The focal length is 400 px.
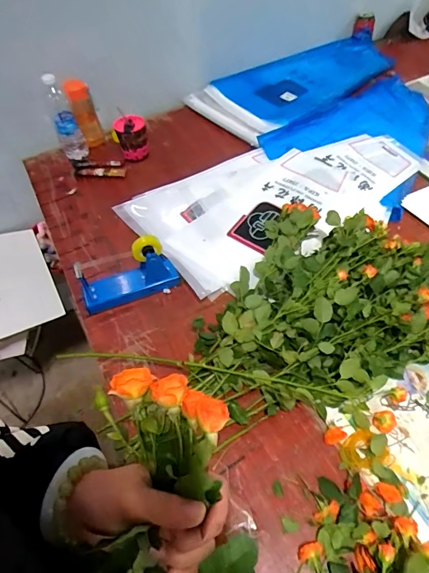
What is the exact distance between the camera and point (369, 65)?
1.33 meters

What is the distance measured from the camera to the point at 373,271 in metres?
0.78

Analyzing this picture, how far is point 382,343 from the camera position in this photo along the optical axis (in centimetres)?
73.2

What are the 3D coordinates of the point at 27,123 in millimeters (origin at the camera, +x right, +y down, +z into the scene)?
(-512, -445, 1083)

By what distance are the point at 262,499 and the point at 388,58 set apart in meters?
1.45

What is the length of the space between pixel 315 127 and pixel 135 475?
1047 millimetres

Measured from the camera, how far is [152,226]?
98.6 centimetres

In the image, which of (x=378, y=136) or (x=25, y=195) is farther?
(x=25, y=195)

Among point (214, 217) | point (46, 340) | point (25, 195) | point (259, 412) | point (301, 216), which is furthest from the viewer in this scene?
point (46, 340)

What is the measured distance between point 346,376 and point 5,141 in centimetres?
108.4

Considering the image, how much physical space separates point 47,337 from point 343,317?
140.9cm

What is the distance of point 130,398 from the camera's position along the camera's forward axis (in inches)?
11.49

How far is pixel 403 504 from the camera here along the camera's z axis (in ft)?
1.96

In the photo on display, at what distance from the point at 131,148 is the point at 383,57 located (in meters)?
0.96

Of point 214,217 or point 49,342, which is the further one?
point 49,342

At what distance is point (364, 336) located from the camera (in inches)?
27.59

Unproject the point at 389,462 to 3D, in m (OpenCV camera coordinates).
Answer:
(0.282, 0.283, 0.639)

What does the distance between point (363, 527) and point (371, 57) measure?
1.42 metres

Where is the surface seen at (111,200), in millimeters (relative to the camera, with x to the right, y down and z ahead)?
(-272, -226, 1049)

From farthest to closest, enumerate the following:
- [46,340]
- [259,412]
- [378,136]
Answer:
[46,340], [378,136], [259,412]

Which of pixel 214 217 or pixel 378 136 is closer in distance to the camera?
pixel 214 217

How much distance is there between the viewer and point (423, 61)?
1418 mm

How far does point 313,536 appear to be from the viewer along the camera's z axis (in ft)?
1.91
